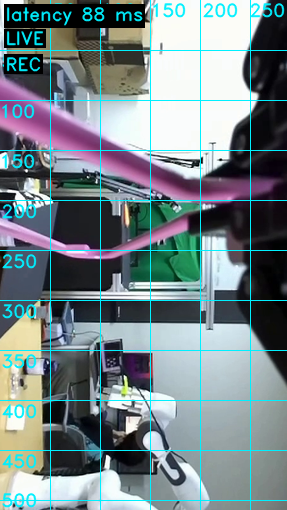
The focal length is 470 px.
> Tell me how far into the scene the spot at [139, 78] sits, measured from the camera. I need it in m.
Approx. 3.89 metres
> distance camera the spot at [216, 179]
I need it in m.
Approx. 0.15 metres
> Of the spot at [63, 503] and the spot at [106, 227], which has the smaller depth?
The spot at [63, 503]
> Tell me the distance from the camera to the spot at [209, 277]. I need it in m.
Approx. 3.58 metres
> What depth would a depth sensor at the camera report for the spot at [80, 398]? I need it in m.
Approx. 3.96 metres
